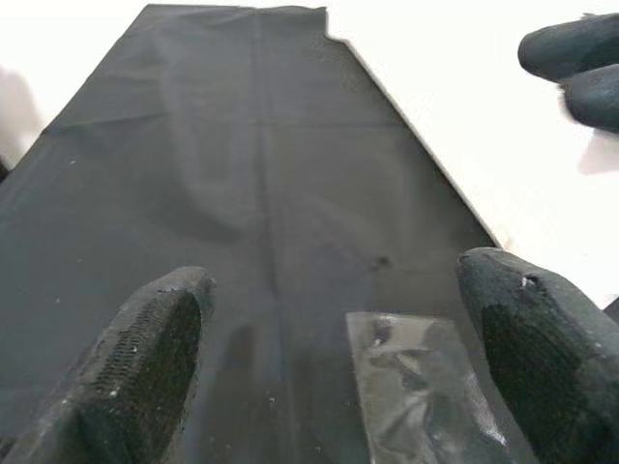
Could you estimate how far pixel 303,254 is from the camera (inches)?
Pixel 303,254 sits about 9.7 inches away.
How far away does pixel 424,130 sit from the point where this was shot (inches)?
Around 13.1 inches.
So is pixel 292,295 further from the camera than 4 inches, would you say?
Yes.
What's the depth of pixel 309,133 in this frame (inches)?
About 13.7 inches from the camera.
